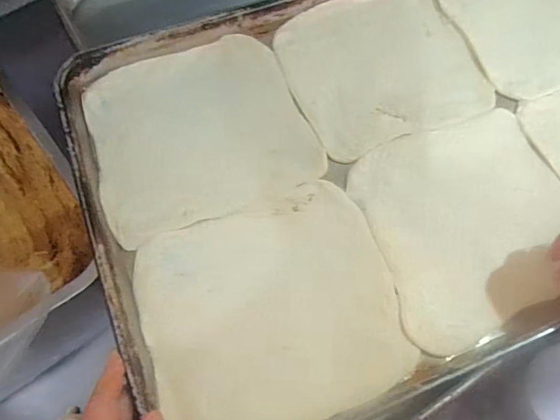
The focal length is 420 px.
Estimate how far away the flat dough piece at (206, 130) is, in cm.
40.2
